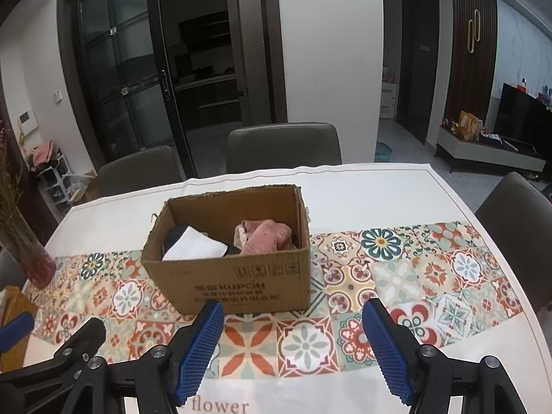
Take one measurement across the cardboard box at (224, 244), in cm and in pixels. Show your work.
True size ≈ 20.1 cm
Edges: (222, 192), (228, 313)
Size in the image = sqrt((228 - 222)^2 + (313 - 192)^2) = 121 px
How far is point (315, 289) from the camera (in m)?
0.423
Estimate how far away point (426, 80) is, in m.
2.260
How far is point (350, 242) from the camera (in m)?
0.500
